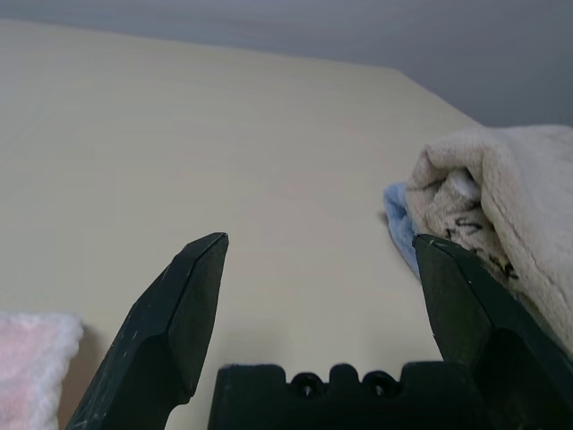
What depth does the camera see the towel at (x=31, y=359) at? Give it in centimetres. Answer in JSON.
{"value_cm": 14.8}
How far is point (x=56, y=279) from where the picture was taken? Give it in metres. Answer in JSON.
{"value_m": 0.189}
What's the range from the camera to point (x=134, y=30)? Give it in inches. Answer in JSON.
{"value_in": 35.8}
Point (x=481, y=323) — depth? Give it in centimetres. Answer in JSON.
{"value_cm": 8.1}
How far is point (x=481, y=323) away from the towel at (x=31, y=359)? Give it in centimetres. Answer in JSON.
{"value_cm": 17.1}
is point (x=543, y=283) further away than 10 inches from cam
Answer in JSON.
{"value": false}
